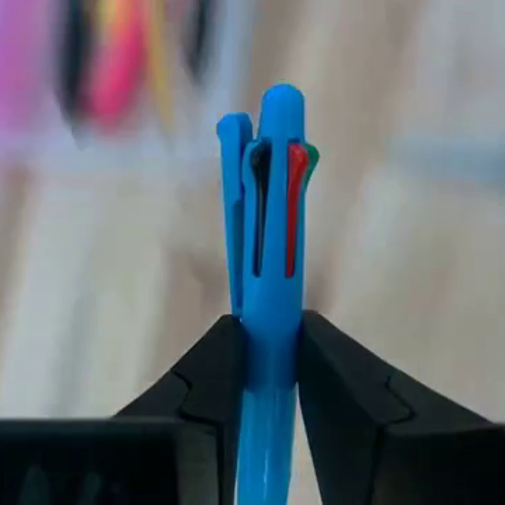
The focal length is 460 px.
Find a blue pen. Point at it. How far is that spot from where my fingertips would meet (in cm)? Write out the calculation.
Where the fingertips would meet: at (273, 336), depth ≈ 11.0 cm
Blue pen: at (258, 183), depth ≈ 9.2 cm
Ahead = object depth − fingertip depth = 9.2 − 11.0 = -1.8 cm
Right of the fingertips ≈ -0.5 cm
Down from the fingertips ≈ -3.4 cm
Distance = √(ahead² + right² + down²) = √((-1.8)² + (-0.5)² + (-3.4)²) = 3.9 cm
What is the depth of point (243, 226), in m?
0.10
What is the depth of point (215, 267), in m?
0.21
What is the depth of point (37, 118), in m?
0.23
